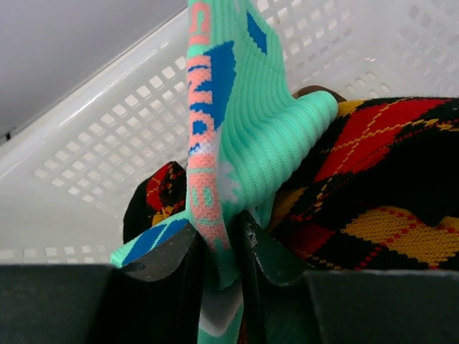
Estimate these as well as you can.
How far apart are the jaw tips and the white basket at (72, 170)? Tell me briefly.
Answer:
About 130 millimeters from the white basket at (72, 170).
